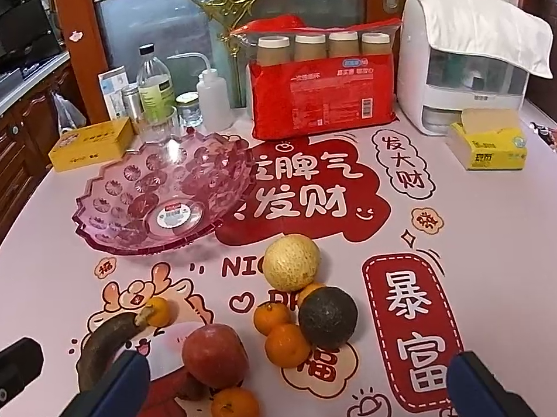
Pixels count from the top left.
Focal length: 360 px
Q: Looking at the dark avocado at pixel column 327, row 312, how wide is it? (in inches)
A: 2.2 in
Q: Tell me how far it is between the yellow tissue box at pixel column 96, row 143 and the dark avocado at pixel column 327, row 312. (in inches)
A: 23.5 in
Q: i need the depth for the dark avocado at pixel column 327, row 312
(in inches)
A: 12.5 in
